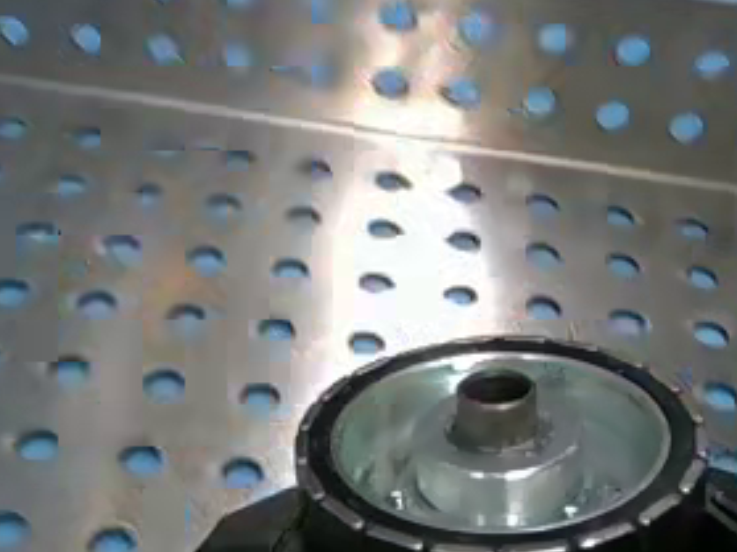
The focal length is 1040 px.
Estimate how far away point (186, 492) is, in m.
0.16
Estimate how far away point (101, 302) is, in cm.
18.3
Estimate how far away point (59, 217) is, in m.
0.20
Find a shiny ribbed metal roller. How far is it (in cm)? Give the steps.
Location: (497, 487)
Edge pixels: (307, 540), (685, 540)
Apparent span = 685 - 307 = 378 px
Physical span ≈ 3.0 cm
Depth = focal length × physical span / apparent span = 1040 × 3.0 / 378 = 8.3 cm
